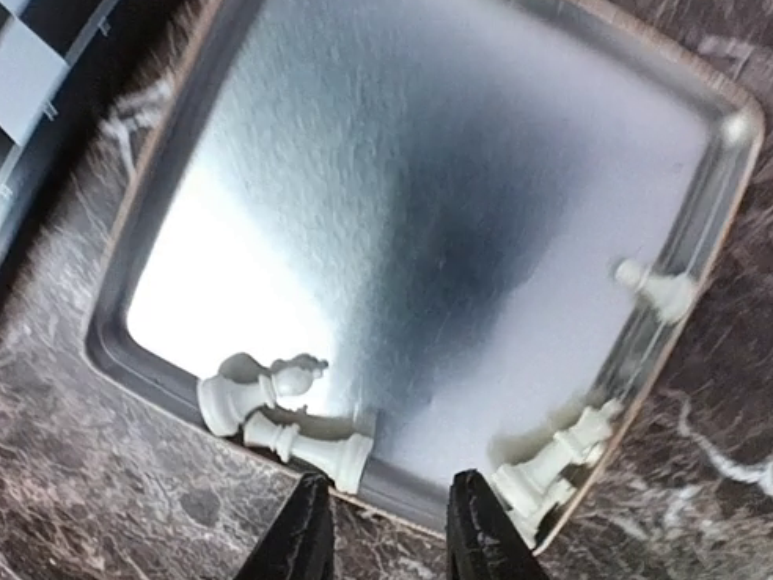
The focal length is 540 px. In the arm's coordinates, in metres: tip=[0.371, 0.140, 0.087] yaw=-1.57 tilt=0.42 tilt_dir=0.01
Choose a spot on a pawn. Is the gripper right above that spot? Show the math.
Pawn: pixel (341, 458)
Going straight down, the gripper lands at: (391, 383)
Offset right in the image ≈ -0.016 m
Offset up in the image ≈ -0.021 m
Image right, in the arm's axes = (cos(yaw), sin(yaw)) = (cos(-1.57), sin(-1.57)) = (0.001, -1.000)
Image up, in the arm's axes = (-sin(yaw), cos(yaw)) = (1.000, 0.001)
Move = offset right · image right + offset up · image up = -0.016 · (0.001, -1.000) + (-0.021) · (1.000, 0.001) = (-0.021, 0.016) m
Target = tip + move = (0.371, 0.140) + (-0.021, 0.016) = (0.350, 0.156) m
Distance to move = √((-0.021)² + 0.016²) = 0.026 m
Lined up (within 0.02 m)? 0.026 ≥ 0.02, so no
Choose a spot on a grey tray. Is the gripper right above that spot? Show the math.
Grey tray: pixel (418, 142)
Going straight down, the gripper lands at: (391, 383)
Offset right in the image ≈ 0.008 m
Offset up in the image ≈ 0.073 m
Image right, in the arm's axes = (cos(yaw), sin(yaw)) = (cos(-1.57), sin(-1.57)) = (0.001, -1.000)
Image up, in the arm's axes = (-sin(yaw), cos(yaw)) = (1.000, 0.001)
Move = offset right · image right + offset up · image up = 0.008 · (0.001, -1.000) + 0.073 · (1.000, 0.001) = (0.073, -0.008) m
Target = tip + move = (0.371, 0.140) + (0.073, -0.008) = (0.444, 0.132) m
Distance to move = √(0.073² + (-0.008)²) = 0.073 m
Lined up (within 0.02 m)? 0.073 ≥ 0.02, so no
